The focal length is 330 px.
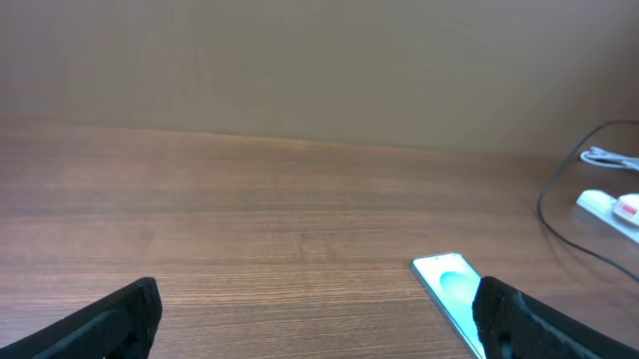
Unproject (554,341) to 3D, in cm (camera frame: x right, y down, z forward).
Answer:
(4.8, 3.3, 6.5)

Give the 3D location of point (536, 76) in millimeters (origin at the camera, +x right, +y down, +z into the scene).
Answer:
(437, -210, 647)

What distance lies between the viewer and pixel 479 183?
1.897 ft

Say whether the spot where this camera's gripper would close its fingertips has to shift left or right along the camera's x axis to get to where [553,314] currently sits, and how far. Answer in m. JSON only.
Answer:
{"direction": "right", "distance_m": 0.052}

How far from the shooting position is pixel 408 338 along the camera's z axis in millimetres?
285

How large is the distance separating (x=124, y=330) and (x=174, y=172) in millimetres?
422

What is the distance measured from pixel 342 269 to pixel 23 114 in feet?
1.916

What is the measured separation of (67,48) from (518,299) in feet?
2.116

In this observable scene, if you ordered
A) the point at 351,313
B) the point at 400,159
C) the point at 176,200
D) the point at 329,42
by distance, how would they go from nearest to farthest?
the point at 351,313
the point at 176,200
the point at 329,42
the point at 400,159

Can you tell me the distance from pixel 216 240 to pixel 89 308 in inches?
11.56

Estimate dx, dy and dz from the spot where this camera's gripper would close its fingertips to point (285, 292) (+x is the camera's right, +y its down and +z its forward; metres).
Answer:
(-0.033, 0.074, 0.213)

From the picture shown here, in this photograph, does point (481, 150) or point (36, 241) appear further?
point (481, 150)

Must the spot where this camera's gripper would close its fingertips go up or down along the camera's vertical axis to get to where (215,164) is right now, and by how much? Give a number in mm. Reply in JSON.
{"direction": "up", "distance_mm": 59}

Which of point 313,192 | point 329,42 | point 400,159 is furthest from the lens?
point 400,159

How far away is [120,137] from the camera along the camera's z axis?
52.9cm

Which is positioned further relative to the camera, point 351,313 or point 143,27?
point 143,27

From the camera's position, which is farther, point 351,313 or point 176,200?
point 176,200

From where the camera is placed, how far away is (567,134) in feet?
2.417

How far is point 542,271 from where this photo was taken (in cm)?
39.2

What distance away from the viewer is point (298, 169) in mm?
525

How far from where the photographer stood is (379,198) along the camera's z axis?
0.483 m

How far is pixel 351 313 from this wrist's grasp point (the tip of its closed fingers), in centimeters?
22.4

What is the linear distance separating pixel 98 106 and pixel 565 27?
85.5 centimetres

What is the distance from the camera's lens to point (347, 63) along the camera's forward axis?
0.573m

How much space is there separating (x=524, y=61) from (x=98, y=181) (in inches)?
29.72

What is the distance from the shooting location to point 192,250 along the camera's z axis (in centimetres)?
33.6

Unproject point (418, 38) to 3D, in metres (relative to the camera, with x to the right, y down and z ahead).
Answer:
(0.174, -0.252, 0.570)
